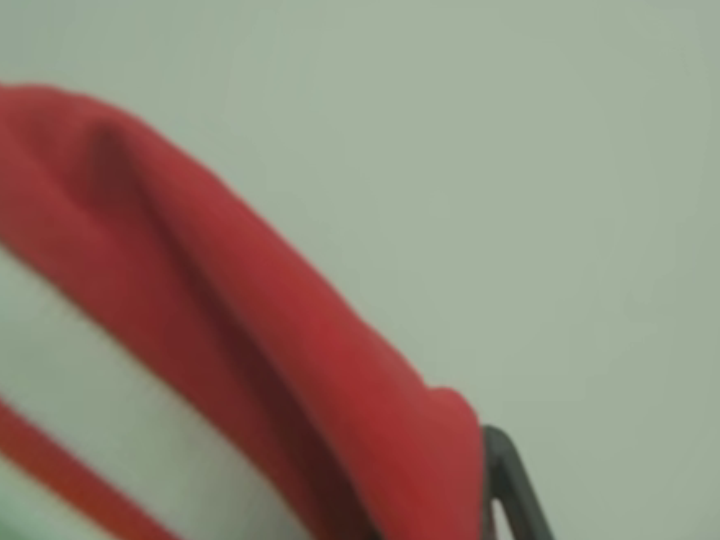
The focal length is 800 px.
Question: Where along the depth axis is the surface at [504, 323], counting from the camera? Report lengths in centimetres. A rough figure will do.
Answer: 66

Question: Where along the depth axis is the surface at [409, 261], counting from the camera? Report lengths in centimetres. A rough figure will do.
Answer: 63

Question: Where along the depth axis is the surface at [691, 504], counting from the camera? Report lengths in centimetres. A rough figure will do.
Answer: 74

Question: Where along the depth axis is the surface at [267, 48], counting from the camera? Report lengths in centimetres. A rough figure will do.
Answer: 57

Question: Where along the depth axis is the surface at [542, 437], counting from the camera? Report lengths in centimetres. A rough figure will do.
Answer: 68

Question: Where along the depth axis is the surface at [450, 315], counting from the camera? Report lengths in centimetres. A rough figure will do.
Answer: 64

